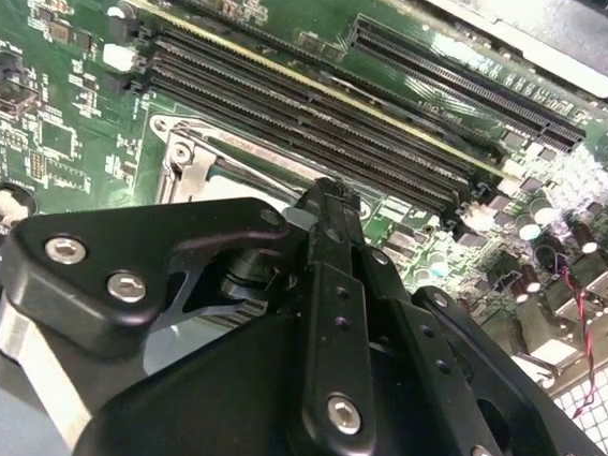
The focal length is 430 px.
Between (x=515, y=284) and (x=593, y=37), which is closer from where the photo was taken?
(x=593, y=37)

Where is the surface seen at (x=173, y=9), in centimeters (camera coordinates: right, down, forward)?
(-4.1, -6.8, 13.1)

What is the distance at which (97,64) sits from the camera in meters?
0.17

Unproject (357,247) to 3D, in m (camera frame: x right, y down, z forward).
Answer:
(0.016, 0.006, 0.127)

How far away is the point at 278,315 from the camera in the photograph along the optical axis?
0.09 meters

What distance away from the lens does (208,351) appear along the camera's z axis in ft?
0.23

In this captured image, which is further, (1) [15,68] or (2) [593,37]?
(1) [15,68]

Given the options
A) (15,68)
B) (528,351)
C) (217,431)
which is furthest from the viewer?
(528,351)

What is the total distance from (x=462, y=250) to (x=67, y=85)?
18.7 centimetres

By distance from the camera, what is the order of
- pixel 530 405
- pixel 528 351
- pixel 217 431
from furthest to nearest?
pixel 528 351 > pixel 530 405 > pixel 217 431

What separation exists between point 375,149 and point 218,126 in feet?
0.22

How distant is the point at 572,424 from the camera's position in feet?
0.29

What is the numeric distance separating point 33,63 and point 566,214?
230 millimetres

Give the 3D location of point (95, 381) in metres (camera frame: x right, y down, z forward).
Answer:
(-0.032, 0.023, 0.064)

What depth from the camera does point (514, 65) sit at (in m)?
0.08

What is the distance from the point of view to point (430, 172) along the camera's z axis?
172mm

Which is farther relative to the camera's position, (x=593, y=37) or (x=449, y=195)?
(x=449, y=195)

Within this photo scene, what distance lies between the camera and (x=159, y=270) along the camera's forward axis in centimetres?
7.6

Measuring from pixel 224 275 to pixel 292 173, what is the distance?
0.09 meters

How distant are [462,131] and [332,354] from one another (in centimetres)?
12.1

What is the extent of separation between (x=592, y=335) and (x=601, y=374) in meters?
0.02

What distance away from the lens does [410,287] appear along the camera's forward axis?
215 mm

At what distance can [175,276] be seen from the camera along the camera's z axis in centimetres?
9.3
